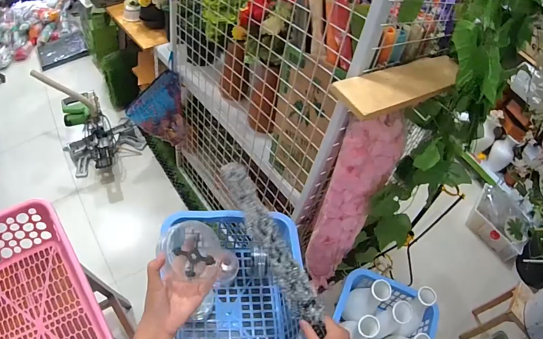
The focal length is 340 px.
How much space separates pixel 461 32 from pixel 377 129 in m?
0.266

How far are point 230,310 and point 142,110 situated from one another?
3.072ft

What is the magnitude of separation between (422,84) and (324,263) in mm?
555

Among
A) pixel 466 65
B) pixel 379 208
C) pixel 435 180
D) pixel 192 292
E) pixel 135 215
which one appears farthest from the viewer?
pixel 135 215

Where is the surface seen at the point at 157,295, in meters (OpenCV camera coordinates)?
(-0.155, 0.176, 0.424)

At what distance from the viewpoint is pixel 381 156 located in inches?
28.03

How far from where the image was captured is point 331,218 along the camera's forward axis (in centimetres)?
81.1

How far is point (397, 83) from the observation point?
1.929 ft

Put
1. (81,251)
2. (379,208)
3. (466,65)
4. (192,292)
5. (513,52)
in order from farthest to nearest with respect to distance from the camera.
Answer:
(81,251), (379,208), (513,52), (466,65), (192,292)

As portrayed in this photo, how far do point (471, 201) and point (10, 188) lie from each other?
115.91 inches

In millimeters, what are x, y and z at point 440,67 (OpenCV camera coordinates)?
(385, -228, 662)

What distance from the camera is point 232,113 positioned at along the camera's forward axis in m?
1.107

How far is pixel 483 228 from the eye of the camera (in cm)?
187.5

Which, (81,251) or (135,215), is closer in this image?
(81,251)

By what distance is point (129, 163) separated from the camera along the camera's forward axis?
1819mm

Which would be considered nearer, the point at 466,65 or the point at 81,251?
the point at 466,65

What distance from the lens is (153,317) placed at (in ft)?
1.360

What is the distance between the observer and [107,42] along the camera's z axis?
216.8cm

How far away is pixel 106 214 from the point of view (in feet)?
5.279

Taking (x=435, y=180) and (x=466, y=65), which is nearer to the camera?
(x=466, y=65)

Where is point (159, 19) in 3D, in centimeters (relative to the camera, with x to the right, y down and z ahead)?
(-62.6, -88.1, 173.5)

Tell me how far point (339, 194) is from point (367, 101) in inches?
10.98

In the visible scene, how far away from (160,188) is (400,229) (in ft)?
4.307
